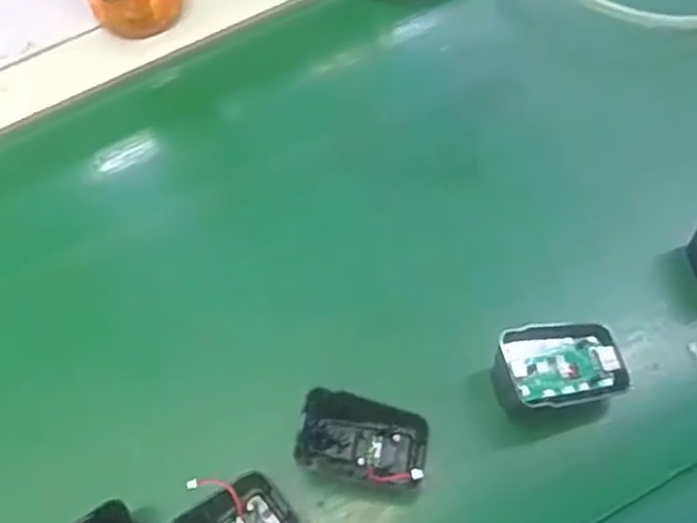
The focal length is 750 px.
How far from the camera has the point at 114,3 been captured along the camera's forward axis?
0.512 metres

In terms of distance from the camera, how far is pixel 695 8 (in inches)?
21.70

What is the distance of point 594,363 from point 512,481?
0.105 m

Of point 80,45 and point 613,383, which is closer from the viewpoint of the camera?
point 613,383

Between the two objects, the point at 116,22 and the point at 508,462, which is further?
the point at 116,22

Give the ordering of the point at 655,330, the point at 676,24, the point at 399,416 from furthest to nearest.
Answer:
1. the point at 676,24
2. the point at 655,330
3. the point at 399,416

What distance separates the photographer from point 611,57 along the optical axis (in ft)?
1.766

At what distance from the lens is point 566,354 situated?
412mm

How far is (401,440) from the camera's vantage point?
409 mm

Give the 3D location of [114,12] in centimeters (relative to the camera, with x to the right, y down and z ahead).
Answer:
(-16.4, -17.5, 51.8)

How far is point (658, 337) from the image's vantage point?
443 mm

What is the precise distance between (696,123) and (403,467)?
1.024ft

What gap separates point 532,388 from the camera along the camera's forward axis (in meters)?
0.403

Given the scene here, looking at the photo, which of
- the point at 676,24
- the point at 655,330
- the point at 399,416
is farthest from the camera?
the point at 676,24

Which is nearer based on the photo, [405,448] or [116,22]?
[405,448]

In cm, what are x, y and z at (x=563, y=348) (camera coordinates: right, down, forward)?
(11.7, 4.8, 41.5)

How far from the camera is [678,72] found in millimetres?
522

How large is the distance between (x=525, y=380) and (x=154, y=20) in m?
0.351

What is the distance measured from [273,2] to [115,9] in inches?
4.51

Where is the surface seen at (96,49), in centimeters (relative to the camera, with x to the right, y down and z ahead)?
(-18.5, -15.6, 54.1)

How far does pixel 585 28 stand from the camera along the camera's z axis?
1.772 ft

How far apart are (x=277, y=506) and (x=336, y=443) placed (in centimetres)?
4.5
